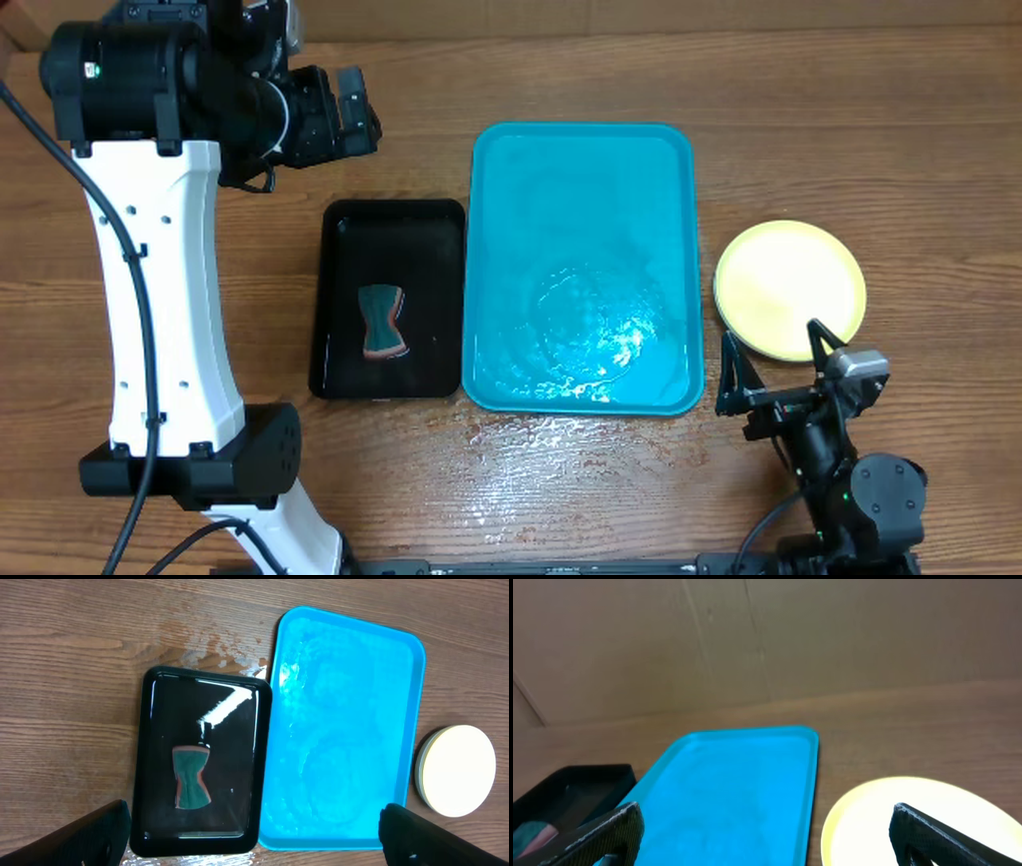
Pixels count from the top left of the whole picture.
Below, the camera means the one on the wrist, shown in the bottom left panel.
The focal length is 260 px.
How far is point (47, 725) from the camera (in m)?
0.356
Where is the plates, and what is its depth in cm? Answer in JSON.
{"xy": [454, 770], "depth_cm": 52.2}
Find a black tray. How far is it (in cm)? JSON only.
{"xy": [235, 770], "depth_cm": 42.3}
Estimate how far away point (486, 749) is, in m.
0.530
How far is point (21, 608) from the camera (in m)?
0.343
